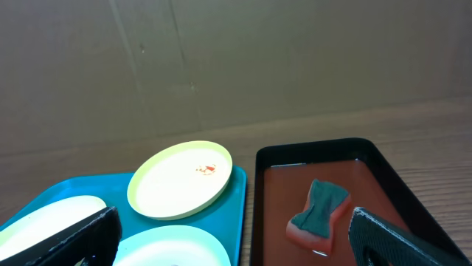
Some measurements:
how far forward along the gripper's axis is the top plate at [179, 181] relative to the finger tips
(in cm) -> 28.5 cm.
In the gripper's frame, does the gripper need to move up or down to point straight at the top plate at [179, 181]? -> Down.
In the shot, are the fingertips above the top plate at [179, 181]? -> No.
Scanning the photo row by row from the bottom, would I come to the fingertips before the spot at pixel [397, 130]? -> Yes.
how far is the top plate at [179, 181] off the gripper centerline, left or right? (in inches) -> Left by 3.9 in.
